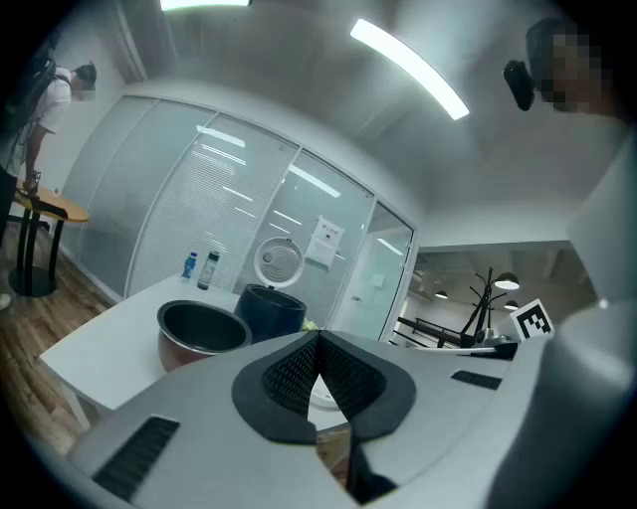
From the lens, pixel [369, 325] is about 7 feet away.
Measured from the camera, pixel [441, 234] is 6 feet away.
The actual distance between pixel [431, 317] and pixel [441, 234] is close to 13 feet.
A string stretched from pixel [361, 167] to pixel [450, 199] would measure 5 feet.
